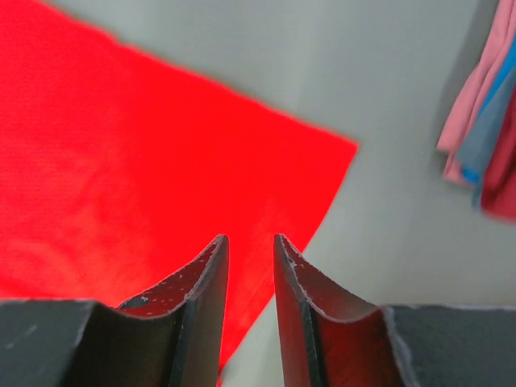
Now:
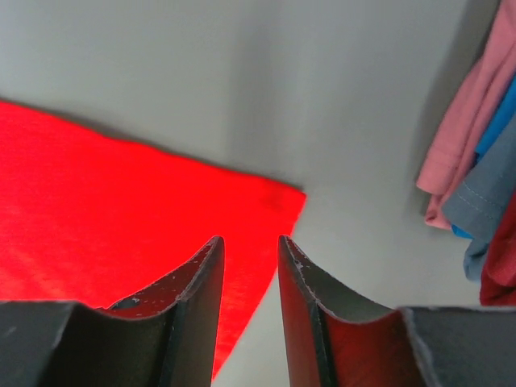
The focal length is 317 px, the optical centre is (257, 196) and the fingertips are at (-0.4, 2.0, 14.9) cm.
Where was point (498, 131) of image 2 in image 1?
[491, 96]
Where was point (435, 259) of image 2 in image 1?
[451, 210]
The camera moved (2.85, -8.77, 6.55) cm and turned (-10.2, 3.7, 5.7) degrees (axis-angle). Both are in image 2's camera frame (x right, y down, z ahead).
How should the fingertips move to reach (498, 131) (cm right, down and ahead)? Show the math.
In image 1: (491, 96)
Lens distortion: small
With the camera's turn undone = (491, 96) rotated by (10.2, -3.7, -5.7) degrees = (464, 12)
Disparity in y = 12 − 131 = -119 px
Pixels from centre = 12 − 196 = -184 px
Depth = (focal length × move down − pixels from centre × move ahead) ÷ disparity = (317 × (-8.77) − (-184) × 6.55) ÷ (-119) = (-2780.09 − (-1205.2)) ÷ (-119) = -1574.89 ÷ (-119) = 13.2 cm
Right of the camera ≈ 10.2 cm
Down from the camera ≈ -2.7 cm
Offset = (right, down, depth) − fingertips = (10.2, -2.7, 13.2) − (-0.4, 2.0, 14.9) = (10.6, -4.7, -1.7) cm
Is that point where the fingertips would close? no
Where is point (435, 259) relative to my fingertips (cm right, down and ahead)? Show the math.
In image 1: (451, 210)
Lens distortion: small
With the camera's turn undone = (451, 210) rotated by (10.2, -3.7, -5.7) degrees = (424, 136)
Disparity in y = 136 − 259 = -123 px
Pixels from centre = 136 − 196 = -60 px
Depth = (focal length × move down − pixels from centre × move ahead) ÷ disparity = (317 × (-8.77) − (-60) × 6.55) ÷ (-123) = (-2780.09 − (-393)) ÷ (-123) = -2387.09 ÷ (-123) = 19.4 cm
Right of the camera = (x − centre x) × depth ÷ focal length = (435 − 257) × 19.4 ÷ 317 = 10.9 cm
Down from the camera = (y − centre y) × depth ÷ focal length = (259 − 196) × 19.4 ÷ 317 = 3.9 cm
Offset = (right, down, depth) − fingertips = (10.9, 3.9, 19.4) − (-0.4, 2.0, 14.9) = (11.3, 1.9, 4.5) cm
Is that point where the fingertips would close? no
